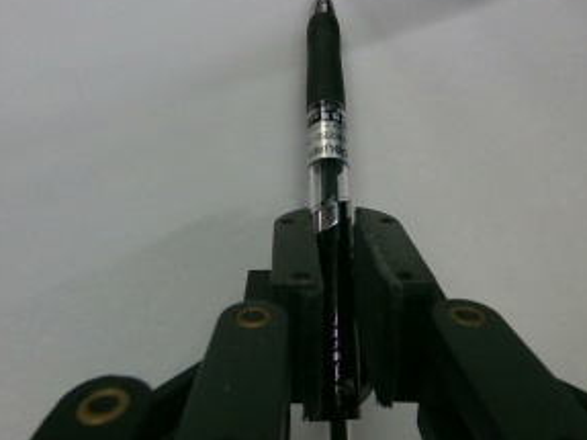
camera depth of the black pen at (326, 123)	11.7 centimeters
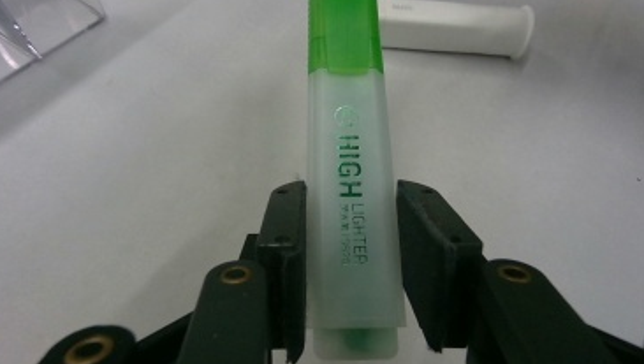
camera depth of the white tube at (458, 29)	19.7 centimeters
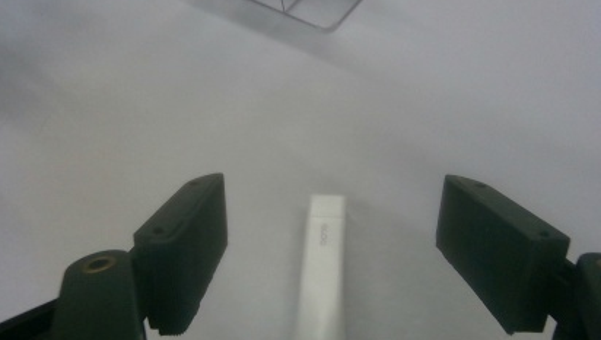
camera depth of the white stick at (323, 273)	14.1 centimeters
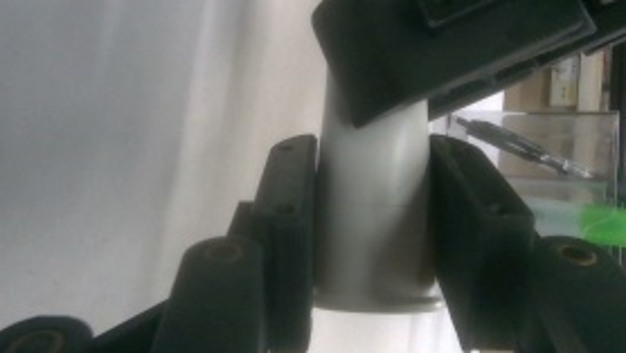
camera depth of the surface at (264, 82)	15.1 centimeters
